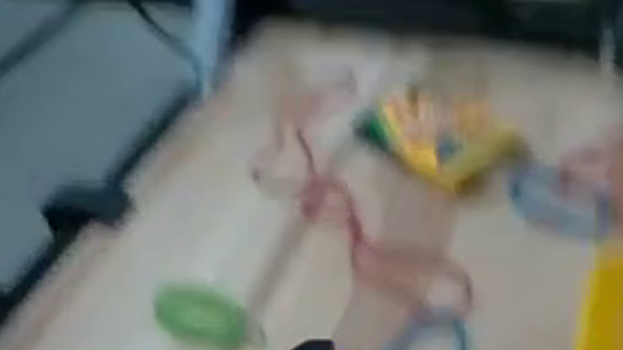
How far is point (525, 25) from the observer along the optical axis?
1.918 ft

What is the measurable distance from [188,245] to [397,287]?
0.140 meters

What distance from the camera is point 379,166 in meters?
0.507

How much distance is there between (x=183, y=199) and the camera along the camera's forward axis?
1.689 ft

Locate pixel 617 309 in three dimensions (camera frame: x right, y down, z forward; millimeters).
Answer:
(159, 69, 349)

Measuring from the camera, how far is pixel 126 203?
509mm

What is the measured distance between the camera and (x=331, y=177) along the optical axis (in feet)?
1.664

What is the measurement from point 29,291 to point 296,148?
0.194m

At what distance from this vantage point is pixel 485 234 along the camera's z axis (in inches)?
17.41

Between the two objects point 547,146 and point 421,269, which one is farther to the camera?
point 547,146

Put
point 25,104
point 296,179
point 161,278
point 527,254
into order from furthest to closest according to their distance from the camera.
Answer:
point 25,104, point 296,179, point 161,278, point 527,254

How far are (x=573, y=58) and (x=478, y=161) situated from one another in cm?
16.6

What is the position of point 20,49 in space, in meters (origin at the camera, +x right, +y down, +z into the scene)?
(-0.894, -0.386, 2.538)

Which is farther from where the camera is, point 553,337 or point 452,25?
point 452,25

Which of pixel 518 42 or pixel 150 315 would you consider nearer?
pixel 150 315

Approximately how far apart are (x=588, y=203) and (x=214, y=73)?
0.325m

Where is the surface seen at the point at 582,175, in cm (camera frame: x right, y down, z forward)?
(18.4, -0.1, 46.7)

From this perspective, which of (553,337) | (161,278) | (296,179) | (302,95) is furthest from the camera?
(302,95)

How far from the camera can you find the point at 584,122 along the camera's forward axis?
0.511 meters

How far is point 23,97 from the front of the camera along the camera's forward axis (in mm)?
2310

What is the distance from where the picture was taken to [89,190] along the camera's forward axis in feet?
1.713

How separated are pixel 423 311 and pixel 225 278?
0.124 metres

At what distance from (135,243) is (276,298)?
0.110m
